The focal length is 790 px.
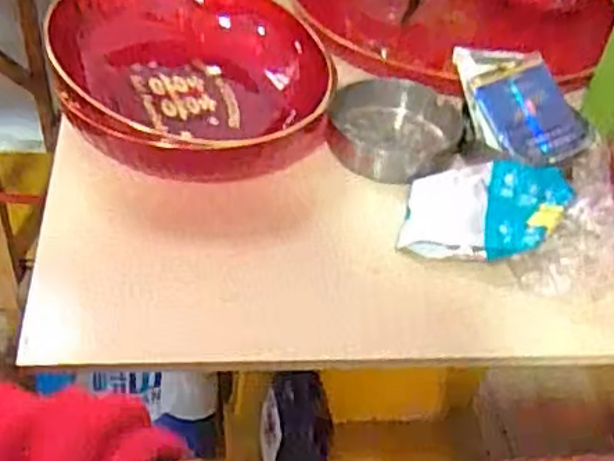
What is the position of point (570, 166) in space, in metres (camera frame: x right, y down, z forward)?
(0.188, -0.046, 0.579)

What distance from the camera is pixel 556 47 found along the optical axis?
2.663 ft

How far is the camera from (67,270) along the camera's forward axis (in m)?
0.64

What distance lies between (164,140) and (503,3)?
44.9 cm

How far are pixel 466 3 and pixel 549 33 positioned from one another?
0.09 metres

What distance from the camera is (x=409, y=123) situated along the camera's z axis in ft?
2.04

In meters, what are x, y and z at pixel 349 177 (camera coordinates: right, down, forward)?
(0.029, -0.037, 0.560)

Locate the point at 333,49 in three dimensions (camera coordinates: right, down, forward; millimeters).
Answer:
(21, -155, 673)

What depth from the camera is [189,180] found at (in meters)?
0.55

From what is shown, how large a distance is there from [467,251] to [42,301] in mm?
356

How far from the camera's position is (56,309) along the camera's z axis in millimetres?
640

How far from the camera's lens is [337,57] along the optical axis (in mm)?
668

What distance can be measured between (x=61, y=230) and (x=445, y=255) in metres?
0.30

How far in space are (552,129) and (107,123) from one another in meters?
0.32

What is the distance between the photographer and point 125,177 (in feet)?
1.78

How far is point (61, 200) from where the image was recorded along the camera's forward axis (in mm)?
602

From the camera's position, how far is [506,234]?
511 mm

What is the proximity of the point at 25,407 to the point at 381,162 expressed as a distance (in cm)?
31.2
